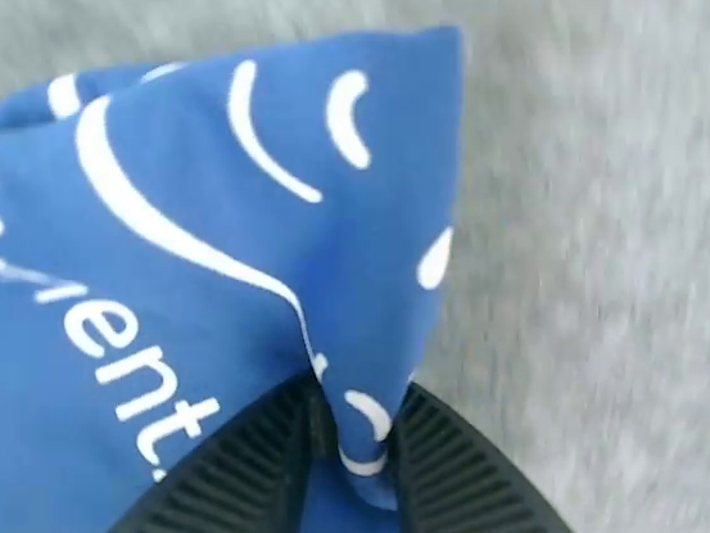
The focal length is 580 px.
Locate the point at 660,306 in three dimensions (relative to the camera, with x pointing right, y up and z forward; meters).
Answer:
(0.122, -0.016, 0.225)

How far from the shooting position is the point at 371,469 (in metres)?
0.125

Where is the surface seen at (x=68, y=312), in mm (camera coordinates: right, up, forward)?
(-64, -10, 134)

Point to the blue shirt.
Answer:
(212,266)

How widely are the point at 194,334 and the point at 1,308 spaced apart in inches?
1.59

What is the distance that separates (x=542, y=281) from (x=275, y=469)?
0.135 metres

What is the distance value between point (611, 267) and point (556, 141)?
0.176 ft

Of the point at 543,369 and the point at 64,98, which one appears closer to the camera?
the point at 64,98

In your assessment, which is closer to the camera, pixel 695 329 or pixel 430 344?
pixel 430 344

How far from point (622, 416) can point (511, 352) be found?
62mm

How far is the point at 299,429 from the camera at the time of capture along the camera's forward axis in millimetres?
109

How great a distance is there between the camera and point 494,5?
18.4cm

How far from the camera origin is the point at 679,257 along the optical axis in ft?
0.741

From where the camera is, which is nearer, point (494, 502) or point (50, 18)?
point (494, 502)

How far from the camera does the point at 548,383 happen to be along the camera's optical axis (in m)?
0.208

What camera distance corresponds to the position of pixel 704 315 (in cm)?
23.4

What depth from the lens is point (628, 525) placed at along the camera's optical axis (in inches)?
9.08

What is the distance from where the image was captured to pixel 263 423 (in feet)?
0.359
